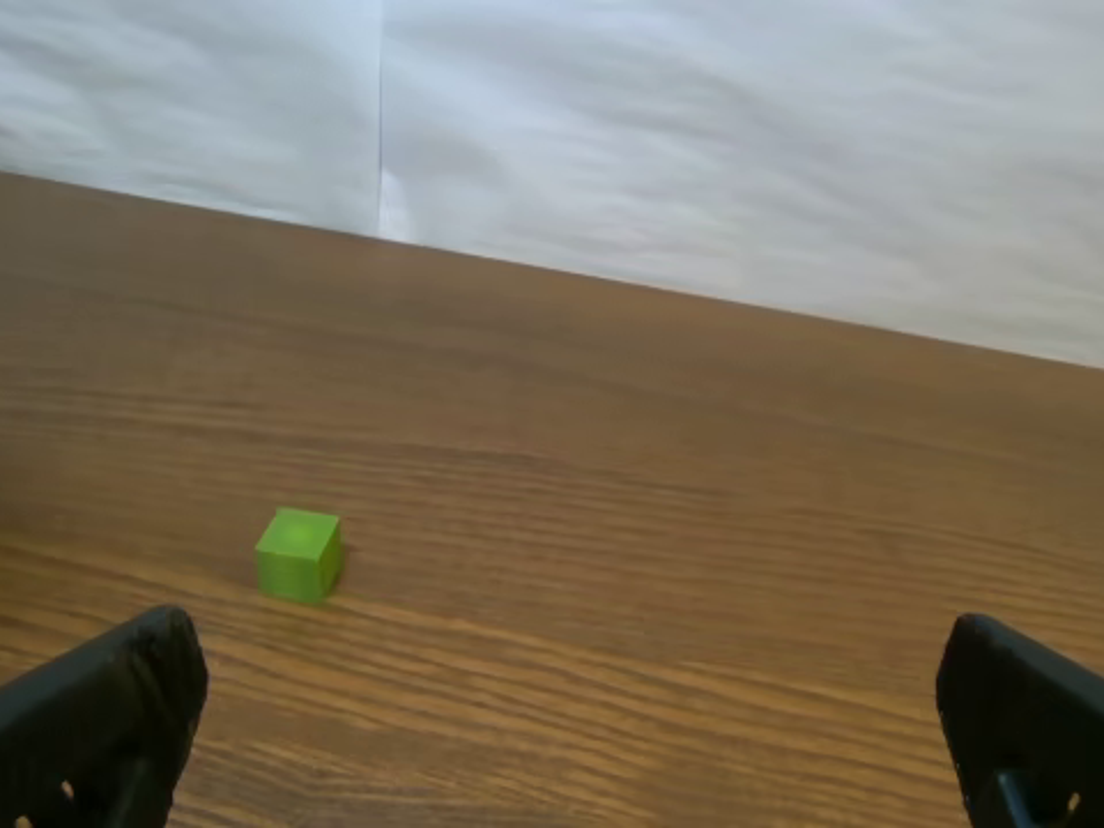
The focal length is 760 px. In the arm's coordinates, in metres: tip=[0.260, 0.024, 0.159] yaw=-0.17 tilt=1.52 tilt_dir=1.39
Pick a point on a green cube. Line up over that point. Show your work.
Green cube: at (302, 537)
Spot straight below the gripper: below the picture
Error right in the picture ≈ -0.095 m
Error up in the picture ≈ 0.170 m
Picture right, in the arm's axes = (cos(yaw), sin(yaw)) = (cos(-0.17), sin(-0.17)) = (0.986, -0.169)
Picture up, in the arm's axes = (-sin(yaw), cos(yaw)) = (0.169, 0.986)
Move = error right · picture right + error up · picture up = -0.095 · (0.986, -0.169) + 0.170 · (0.169, 0.986) = (-0.065, 0.184) m
Goal = tip + move = (0.260, 0.024) + (-0.065, 0.184) = (0.195, 0.208) m
Distance to move = √((-0.065)² + 0.184²) = 0.195 m
Already lined up (within 0.02 m)? 0.195 ≥ 0.02, so no
